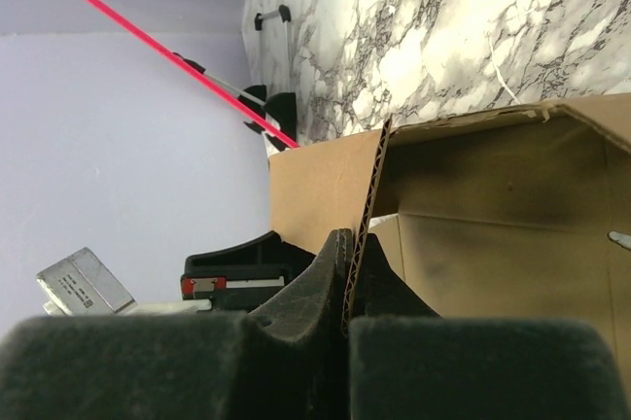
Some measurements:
Give the horizontal offset in the image from the fingertips to the box at pixel (509, 184). Round it. Say it as you would aloud.
=> Right three inches.
